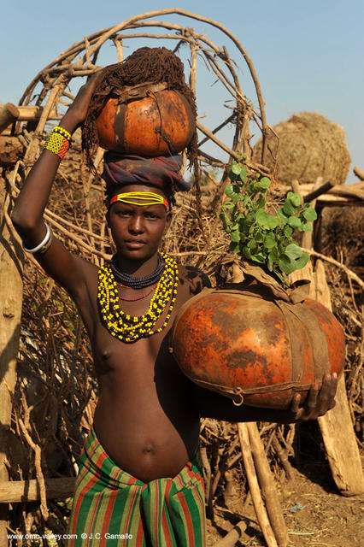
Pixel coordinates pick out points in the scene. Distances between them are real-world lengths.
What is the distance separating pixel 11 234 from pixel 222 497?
3064 mm

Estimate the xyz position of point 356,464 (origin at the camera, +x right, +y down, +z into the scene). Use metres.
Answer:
(1.59, 1.74, 5.16)

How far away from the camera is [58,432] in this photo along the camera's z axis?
164 inches

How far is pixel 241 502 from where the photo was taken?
16.0 feet

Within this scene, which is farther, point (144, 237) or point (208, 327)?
point (144, 237)

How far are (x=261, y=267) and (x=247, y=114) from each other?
1.91 m

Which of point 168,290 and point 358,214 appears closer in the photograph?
point 168,290

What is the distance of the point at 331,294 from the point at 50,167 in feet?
14.7

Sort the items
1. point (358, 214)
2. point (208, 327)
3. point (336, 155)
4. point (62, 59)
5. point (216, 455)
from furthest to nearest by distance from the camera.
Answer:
1. point (336, 155)
2. point (358, 214)
3. point (216, 455)
4. point (62, 59)
5. point (208, 327)

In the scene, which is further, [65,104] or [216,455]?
[216,455]

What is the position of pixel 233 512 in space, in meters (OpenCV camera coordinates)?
(0.43, 1.98, 4.71)

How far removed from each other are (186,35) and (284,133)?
1129 cm

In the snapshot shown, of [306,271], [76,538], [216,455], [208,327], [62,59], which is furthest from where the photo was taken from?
[306,271]

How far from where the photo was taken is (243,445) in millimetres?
3818

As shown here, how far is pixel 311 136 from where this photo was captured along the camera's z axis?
557 inches

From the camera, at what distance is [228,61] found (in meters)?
3.51

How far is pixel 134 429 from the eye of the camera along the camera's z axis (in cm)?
220

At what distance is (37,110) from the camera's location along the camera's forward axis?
10.4ft

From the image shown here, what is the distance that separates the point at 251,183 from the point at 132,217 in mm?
507

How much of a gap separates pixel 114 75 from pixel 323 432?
13.4 ft

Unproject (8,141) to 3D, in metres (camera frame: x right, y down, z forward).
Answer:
(-0.96, -0.73, 3.13)

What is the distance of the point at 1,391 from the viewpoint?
3.14 m

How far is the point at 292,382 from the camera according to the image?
5.87 feet
